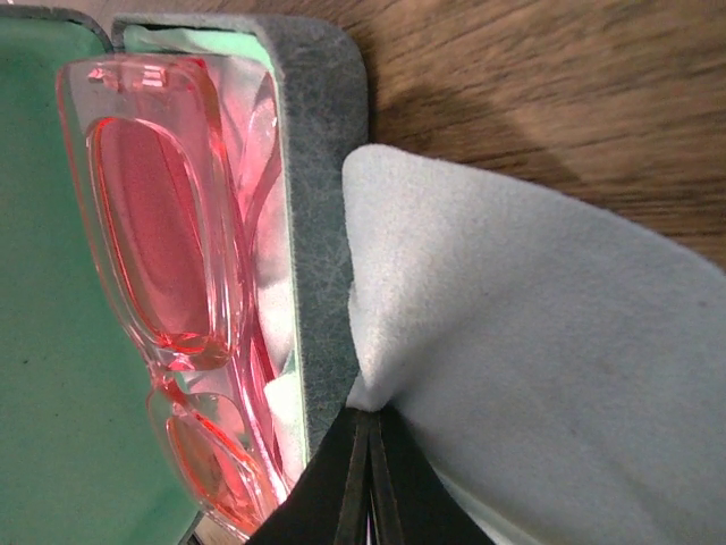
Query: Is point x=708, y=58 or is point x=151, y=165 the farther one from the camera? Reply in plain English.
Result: Comparing point x=151, y=165 and point x=708, y=58, the more distant object is point x=151, y=165.
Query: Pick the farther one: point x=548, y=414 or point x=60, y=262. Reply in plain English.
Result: Of point x=548, y=414 and point x=60, y=262, the one sitting further away is point x=60, y=262.
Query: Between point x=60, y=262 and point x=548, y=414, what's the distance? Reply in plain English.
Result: The segment joining point x=60, y=262 and point x=548, y=414 has a length of 12.2 cm.
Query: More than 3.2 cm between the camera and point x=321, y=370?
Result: Yes
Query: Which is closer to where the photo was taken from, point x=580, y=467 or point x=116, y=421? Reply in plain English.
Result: Looking at point x=580, y=467 and point x=116, y=421, the camera sits closer to point x=580, y=467.
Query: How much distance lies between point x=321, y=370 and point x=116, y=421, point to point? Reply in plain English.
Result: The distance from point x=321, y=370 to point x=116, y=421 is 10.3 cm.
